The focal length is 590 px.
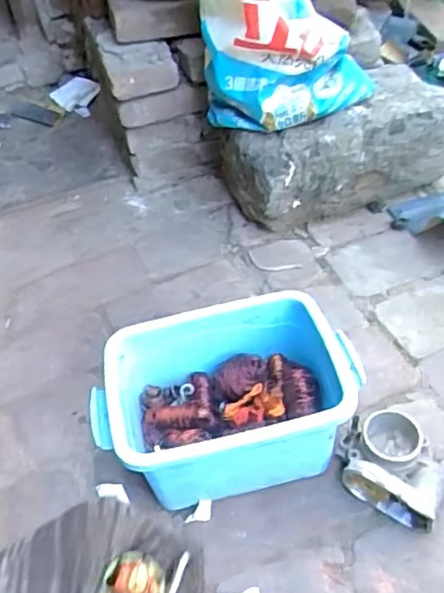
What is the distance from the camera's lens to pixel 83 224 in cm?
106.8

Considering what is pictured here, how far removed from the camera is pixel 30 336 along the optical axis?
924mm

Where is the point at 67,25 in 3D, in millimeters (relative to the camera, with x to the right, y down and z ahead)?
(-334, -584, 1245)

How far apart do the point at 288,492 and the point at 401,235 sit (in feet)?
1.587

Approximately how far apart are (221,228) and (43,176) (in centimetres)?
40.4

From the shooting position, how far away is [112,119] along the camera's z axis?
1223 mm

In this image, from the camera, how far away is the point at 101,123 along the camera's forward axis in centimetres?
123.7

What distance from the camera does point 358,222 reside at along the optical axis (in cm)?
99.8

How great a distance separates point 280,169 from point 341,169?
10.9cm

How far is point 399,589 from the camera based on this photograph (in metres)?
0.633

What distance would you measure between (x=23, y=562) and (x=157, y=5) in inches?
35.27

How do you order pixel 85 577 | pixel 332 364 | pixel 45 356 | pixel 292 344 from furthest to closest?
pixel 45 356
pixel 292 344
pixel 332 364
pixel 85 577

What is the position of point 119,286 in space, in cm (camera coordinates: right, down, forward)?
(-17.0, -1.7, 96.9)

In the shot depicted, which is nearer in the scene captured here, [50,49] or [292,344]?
[292,344]

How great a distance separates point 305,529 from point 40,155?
91.4 cm

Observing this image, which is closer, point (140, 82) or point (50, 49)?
point (140, 82)

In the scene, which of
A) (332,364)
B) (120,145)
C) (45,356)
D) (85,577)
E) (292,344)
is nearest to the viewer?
(85,577)

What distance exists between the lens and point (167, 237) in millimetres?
1032

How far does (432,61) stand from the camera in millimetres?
1199

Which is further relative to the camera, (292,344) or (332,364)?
(292,344)

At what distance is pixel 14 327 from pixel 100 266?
0.570 ft

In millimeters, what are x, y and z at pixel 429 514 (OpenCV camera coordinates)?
(220, 231, 632)

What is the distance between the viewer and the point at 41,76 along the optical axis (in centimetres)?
133.1
